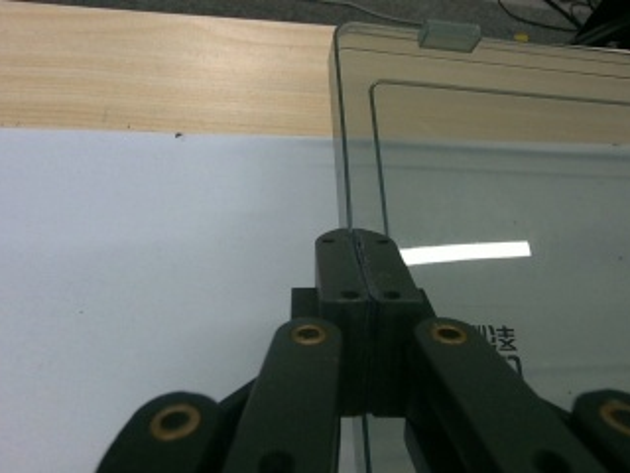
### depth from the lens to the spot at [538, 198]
184 mm

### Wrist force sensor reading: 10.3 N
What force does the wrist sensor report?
10.3 N

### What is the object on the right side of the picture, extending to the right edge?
It is a clear, see-through plastic box or cover with rounded corners.

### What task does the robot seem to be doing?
Handling a clear plastic box or lid

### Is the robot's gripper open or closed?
Closed, or nearly so

